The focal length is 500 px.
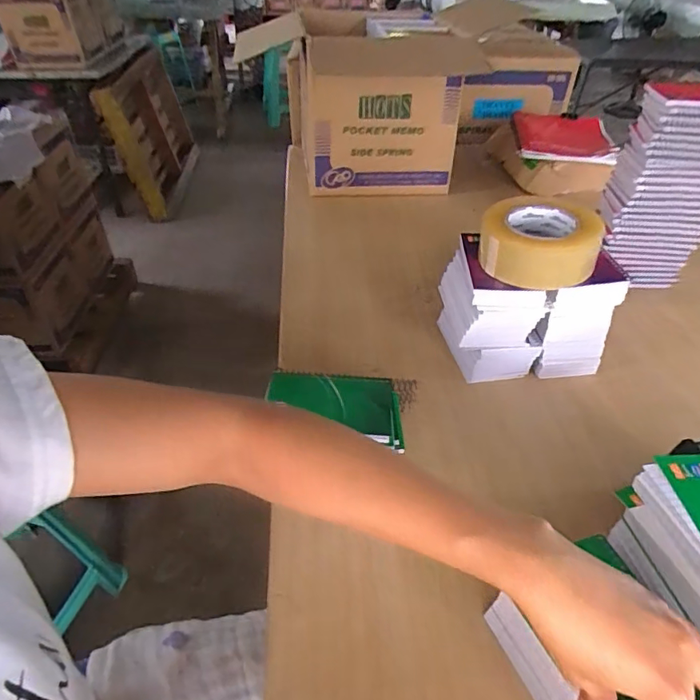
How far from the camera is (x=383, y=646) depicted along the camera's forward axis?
40.9 centimetres

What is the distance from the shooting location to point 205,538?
1.365m

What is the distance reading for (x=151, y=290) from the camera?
2643 mm

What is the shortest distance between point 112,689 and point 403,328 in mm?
538

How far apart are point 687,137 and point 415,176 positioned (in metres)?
0.535

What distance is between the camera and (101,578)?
125.7cm

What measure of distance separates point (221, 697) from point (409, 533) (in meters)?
0.372

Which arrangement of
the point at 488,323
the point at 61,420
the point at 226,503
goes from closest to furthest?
the point at 61,420 < the point at 488,323 < the point at 226,503

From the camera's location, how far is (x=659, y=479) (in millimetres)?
372

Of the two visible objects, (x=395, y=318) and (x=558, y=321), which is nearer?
(x=558, y=321)

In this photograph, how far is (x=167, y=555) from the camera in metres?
1.363

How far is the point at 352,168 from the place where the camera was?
1087 mm

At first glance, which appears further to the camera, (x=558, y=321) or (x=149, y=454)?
(x=558, y=321)

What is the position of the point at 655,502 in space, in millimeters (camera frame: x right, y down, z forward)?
(224, 111, 366)

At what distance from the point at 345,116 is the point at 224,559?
3.773 feet

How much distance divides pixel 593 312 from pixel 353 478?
430 mm

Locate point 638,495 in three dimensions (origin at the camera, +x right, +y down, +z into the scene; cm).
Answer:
(22.4, 11.3, 38.7)

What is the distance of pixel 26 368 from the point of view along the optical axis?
264 millimetres

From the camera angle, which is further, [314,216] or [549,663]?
[314,216]

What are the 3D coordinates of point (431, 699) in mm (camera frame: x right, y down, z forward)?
(62, 267, 381)

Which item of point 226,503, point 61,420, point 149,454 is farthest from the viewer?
point 226,503

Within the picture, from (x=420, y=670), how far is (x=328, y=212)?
836 millimetres

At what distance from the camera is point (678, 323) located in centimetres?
74.6
